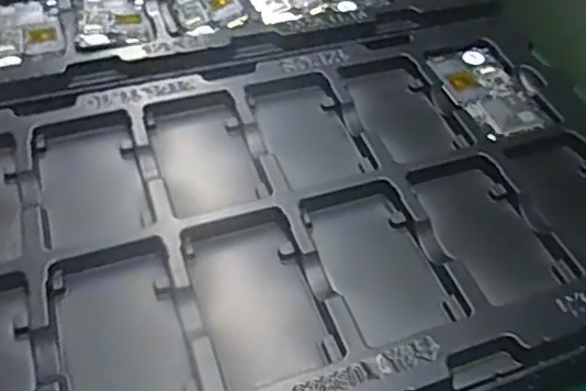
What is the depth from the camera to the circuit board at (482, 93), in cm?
57.1
